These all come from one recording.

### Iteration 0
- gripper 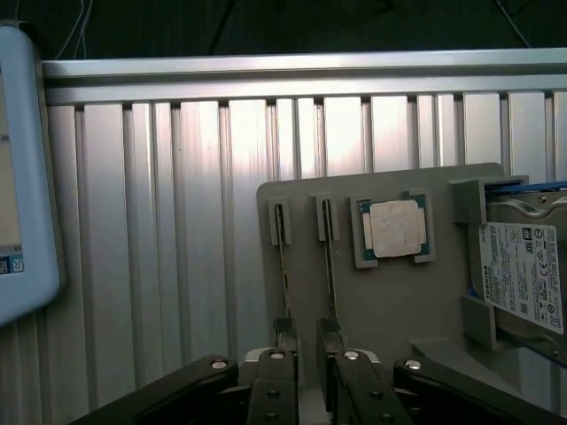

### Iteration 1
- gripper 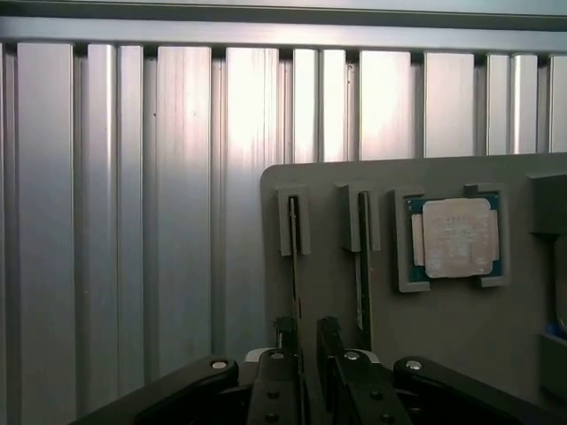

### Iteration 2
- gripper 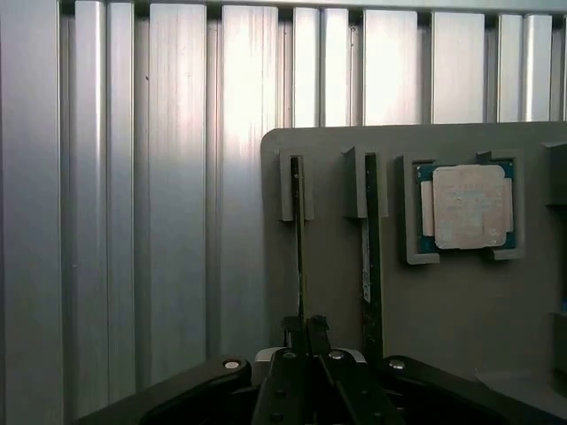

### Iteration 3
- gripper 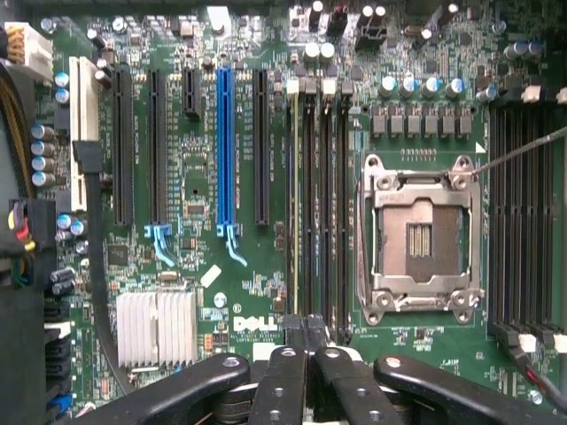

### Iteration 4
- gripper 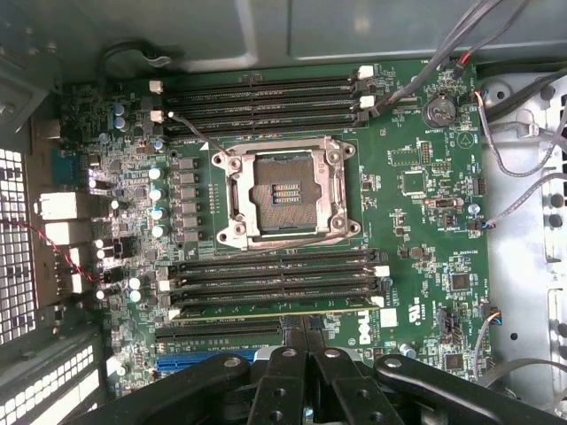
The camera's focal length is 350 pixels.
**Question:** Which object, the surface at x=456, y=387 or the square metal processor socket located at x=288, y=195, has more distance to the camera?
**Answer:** the square metal processor socket located at x=288, y=195

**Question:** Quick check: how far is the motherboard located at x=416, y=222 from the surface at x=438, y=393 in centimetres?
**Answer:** about 18.5 centimeters

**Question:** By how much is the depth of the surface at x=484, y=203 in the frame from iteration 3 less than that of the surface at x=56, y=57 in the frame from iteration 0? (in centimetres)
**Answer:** 90.4 centimeters

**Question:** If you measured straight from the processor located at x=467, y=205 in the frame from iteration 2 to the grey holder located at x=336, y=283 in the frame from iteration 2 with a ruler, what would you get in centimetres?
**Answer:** about 7.9 centimeters

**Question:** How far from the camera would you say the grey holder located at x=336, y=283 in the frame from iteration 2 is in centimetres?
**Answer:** about 18.9 centimeters

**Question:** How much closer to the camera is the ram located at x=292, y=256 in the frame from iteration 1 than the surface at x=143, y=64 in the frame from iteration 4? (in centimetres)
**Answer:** 6.0 centimeters

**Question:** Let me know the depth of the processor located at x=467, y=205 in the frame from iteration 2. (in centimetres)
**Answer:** about 17.9 centimeters

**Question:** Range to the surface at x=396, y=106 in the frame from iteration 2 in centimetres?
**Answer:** about 19.7 centimeters

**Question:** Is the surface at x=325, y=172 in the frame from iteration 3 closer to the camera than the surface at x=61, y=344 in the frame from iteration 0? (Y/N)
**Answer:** Y

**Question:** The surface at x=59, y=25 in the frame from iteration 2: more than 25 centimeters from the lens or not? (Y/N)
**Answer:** N

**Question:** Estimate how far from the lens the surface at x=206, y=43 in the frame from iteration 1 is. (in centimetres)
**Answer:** about 20.6 centimeters

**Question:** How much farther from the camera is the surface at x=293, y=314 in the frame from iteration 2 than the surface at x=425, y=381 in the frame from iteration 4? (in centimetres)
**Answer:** 9.9 centimeters

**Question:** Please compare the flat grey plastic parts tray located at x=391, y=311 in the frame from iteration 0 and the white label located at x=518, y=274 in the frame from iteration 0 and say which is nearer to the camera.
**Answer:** the white label

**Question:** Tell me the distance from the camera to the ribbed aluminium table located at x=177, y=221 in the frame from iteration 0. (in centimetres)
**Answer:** about 29.2 centimeters

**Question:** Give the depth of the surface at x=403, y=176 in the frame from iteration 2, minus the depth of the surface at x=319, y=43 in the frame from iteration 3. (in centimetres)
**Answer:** -3.3 centimeters

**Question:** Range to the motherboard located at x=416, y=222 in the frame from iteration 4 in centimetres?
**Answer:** about 25.6 centimeters

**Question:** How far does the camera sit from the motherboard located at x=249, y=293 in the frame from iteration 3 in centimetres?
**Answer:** about 21.5 centimeters

